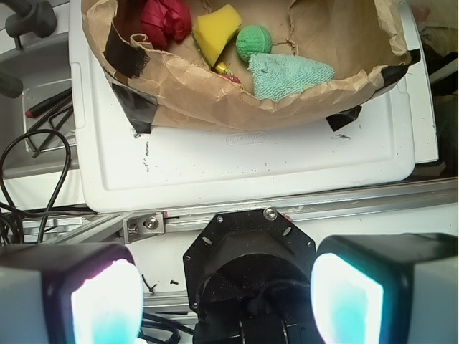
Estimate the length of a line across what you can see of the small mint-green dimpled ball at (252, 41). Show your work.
Real size ≈ 3.8 cm
Opposite edges: (237, 48), (270, 34)
Size in pixels = √((270 − 237)² + (48 − 34)²) = 36 px
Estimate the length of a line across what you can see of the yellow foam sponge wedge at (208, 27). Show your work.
Real size ≈ 4.1 cm
Opposite edges: (196, 19), (228, 41)
Size in pixels = √((228 − 196)² + (41 − 19)²) = 39 px
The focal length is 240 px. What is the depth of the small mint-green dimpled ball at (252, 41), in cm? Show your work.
Depth = focal length × real size ÷ size in pixels = 240 × 3.8 ÷ 36 = 25.3 cm
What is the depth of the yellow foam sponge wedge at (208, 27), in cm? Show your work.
Depth = focal length × real size ÷ size in pixels = 240 × 4.1 ÷ 39 = 25.2 cm
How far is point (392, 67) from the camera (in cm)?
15.1
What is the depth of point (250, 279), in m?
0.203
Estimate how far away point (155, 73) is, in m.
0.162
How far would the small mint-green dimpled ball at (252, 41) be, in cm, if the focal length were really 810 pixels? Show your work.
Depth = focal length × real size ÷ size in pixels = 810 × 3.8 ÷ 36 = 85.5 cm
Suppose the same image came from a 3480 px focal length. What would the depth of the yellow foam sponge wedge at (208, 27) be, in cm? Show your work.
Depth = focal length × real size ÷ size in pixels = 3480 × 4.1 ÷ 39 = 365.8 cm
